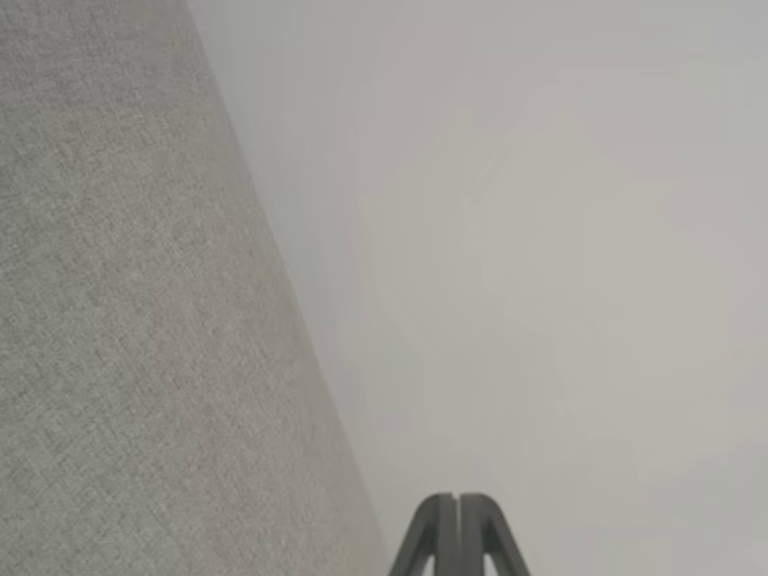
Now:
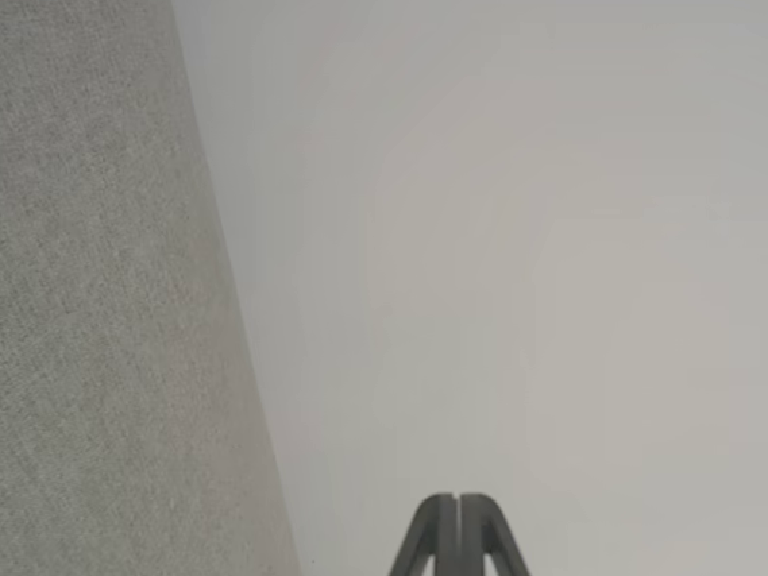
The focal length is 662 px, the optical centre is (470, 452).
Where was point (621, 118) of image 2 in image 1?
[648, 123]
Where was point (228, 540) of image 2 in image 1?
[336, 572]
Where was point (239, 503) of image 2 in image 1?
[342, 538]
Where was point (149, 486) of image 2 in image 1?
[262, 529]
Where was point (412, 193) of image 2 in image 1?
[461, 230]
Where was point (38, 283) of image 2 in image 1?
[152, 367]
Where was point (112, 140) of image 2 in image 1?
[195, 235]
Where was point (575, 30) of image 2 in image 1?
[591, 51]
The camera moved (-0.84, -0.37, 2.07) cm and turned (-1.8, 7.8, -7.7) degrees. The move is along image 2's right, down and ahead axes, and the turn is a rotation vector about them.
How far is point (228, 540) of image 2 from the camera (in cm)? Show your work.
Match in image 1: (336, 572)
Lens distortion: small
With the camera's turn undone = (336, 572) rotated by (1.8, -7.8, 7.7) degrees = (226, 529)
Shift in y = 529 − 540 = -11 px
Pixels from centre = 529 − 452 = 77 px
Depth = (focal length × move down − pixels from centre × move ahead) ÷ shift = (662 × (-0.37) − 77 × 2.07) ÷ (-11) = (-244.94 − 159.39) ÷ (-11) = -404.33 ÷ (-11) = 36.8 cm
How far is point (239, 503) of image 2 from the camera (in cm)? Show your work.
Match in image 1: (342, 538)
Lens distortion: small
With the camera's turn undone = (342, 538) rotated by (1.8, -7.8, 7.7) degrees = (237, 495)
Shift in y = 495 − 503 = -8 px, too small to triangulate
Depth by eye ≈ 38.3 cm
